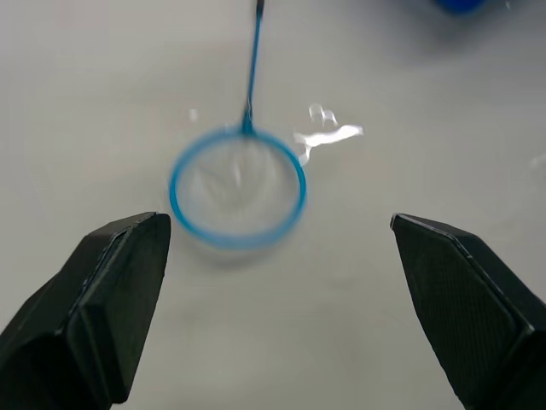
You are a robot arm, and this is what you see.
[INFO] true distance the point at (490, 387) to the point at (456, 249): 1.0 in
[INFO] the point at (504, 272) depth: 2.5 in
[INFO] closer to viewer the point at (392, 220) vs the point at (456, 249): the point at (456, 249)
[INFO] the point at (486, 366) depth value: 2.4 in
